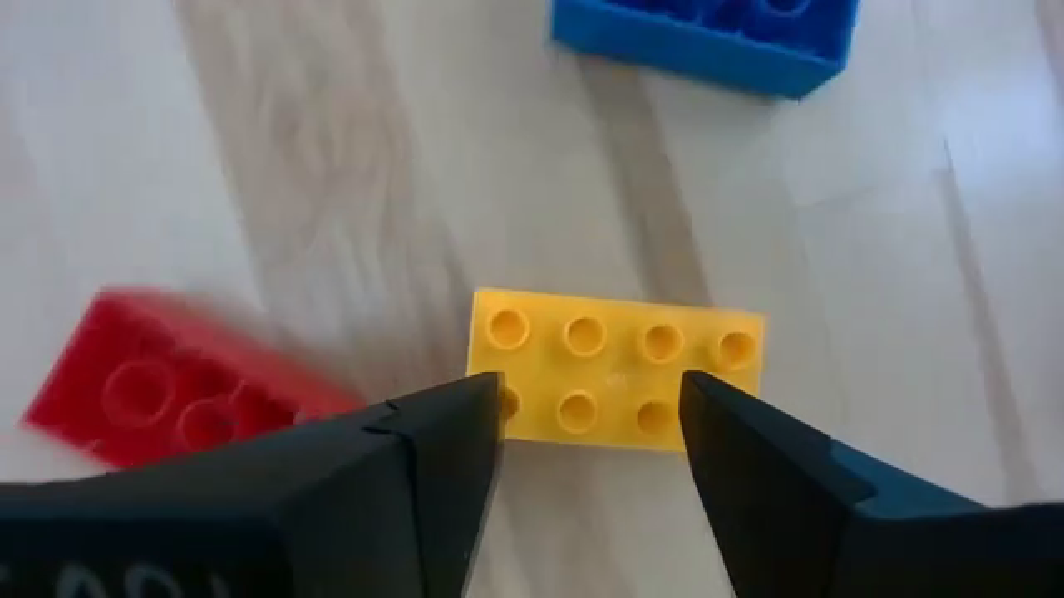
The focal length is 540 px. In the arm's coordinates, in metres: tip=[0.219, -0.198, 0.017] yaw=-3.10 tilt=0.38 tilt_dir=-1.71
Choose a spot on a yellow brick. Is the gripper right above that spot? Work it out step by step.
Yellow brick: at (614, 369)
Going straight down, the gripper lands at: (585, 395)
Offset right in the picture ≈ 0.006 m
Offset up in the picture ≈ 0.005 m
Picture right, in the arm's axes = (cos(yaw), sin(yaw)) = (cos(-3.10), sin(-3.10)) = (-0.999, -0.042)
Picture up, in the arm's axes = (-sin(yaw), cos(yaw)) = (0.042, -0.999)
Move = offset right × picture right + offset up × picture up = 0.006 × (-0.999, -0.042) + 0.005 × (0.042, -0.999) = (-0.006, -0.005) m
Target = tip + move = (0.219, -0.198) + (-0.006, -0.005) = (0.213, -0.203) m
Distance to move = √((-0.006)² + (-0.005)²) = 0.008 m
Lined up (within 0.02 m)? 0.008 < 0.02, so yes
